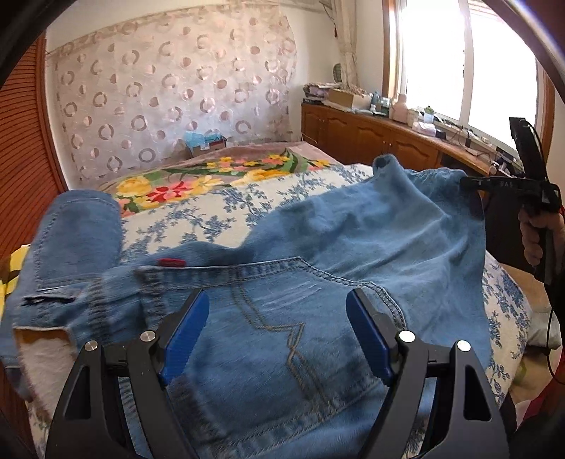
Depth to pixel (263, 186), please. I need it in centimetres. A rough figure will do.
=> 37 centimetres
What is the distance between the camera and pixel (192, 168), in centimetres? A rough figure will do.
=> 120 centimetres
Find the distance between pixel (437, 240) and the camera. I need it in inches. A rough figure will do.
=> 8 inches
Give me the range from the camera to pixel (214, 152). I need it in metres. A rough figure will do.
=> 1.37 metres
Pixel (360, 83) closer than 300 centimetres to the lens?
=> yep
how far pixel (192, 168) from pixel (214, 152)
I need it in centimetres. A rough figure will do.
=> 25 centimetres
